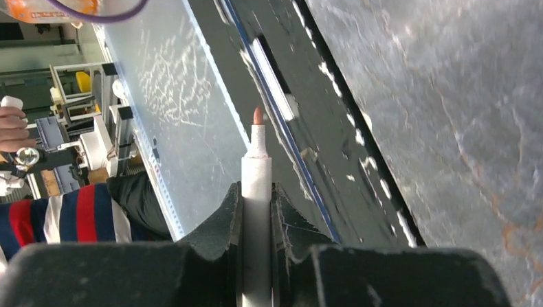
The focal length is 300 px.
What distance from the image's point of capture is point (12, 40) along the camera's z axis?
425.9 cm

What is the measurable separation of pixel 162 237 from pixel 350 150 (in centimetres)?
76.4

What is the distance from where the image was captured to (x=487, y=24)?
0.390ft

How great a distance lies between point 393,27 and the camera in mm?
148

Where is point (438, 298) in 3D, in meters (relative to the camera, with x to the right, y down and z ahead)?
(0.017, 0.015, 0.031)

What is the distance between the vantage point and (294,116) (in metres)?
0.22

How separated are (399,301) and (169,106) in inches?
17.11

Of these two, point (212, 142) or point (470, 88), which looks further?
point (212, 142)

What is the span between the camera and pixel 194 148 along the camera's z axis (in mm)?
392

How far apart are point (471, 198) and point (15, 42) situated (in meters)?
5.94

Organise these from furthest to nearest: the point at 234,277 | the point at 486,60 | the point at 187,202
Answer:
the point at 187,202
the point at 486,60
the point at 234,277

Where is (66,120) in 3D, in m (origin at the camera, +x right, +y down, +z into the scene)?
(-2.311, -0.371, 3.251)

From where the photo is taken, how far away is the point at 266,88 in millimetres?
239

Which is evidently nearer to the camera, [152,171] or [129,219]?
[152,171]

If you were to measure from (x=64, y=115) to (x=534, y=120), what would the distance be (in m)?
4.22

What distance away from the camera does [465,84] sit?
0.13m

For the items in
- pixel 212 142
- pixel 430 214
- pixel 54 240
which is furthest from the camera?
pixel 54 240

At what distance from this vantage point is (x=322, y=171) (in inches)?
8.48

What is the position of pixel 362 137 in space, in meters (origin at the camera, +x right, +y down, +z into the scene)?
(0.055, -0.010, 0.181)

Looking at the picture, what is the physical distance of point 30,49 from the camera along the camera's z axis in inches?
172.47

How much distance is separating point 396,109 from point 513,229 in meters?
0.07

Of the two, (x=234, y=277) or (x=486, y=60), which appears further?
(x=486, y=60)

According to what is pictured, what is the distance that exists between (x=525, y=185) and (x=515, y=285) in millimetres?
49
